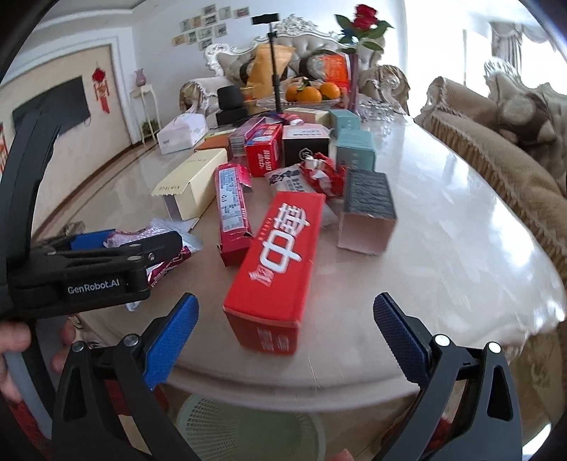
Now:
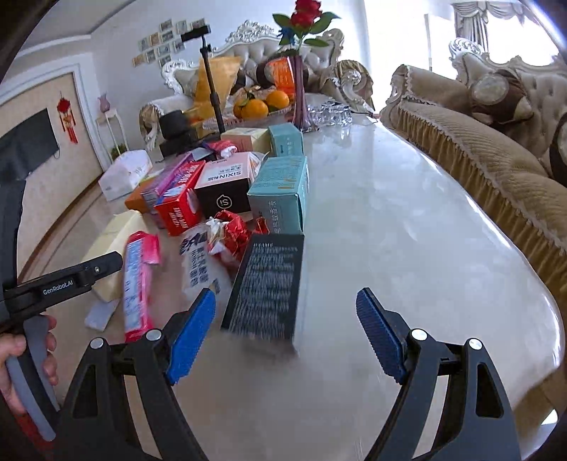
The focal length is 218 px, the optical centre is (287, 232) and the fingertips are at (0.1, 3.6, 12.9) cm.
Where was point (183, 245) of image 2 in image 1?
[273, 178]
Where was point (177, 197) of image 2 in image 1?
[269, 142]
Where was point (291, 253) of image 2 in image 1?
[380, 180]
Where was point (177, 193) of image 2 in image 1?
[267, 140]
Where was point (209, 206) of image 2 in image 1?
[289, 157]
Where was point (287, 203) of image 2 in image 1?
[366, 156]
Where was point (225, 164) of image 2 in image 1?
[304, 127]
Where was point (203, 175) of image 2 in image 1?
[287, 132]
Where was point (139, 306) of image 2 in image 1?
[240, 212]
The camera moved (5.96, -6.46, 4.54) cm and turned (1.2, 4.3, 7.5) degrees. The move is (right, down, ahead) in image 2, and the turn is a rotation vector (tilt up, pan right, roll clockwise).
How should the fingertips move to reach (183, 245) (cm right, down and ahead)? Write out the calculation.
In image 1: (273, 178)
Lens distortion: too large to triangulate
Depth by eye ≈ 19.4 cm
Right of the camera ≈ -10.1 cm
Down from the camera ≈ 1.2 cm
From the fingertips = (right, down, depth) - fingertips = (-10.1, 1.2, 19.4) - (0.1, 3.6, 12.9) = (-10.2, -2.4, 6.5) cm
Is that point where the fingertips would close? no
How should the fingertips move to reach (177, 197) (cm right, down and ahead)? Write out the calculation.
In image 1: (269, 142)
Lens distortion: too large to triangulate
Depth by eye ≈ 20.7 cm
Right of the camera ≈ -11.5 cm
Down from the camera ≈ -3.8 cm
From the fingertips = (right, down, depth) - fingertips = (-11.5, -3.8, 20.7) - (0.1, 3.6, 12.9) = (-11.6, -7.4, 7.8) cm
Is that point where the fingertips would close? no
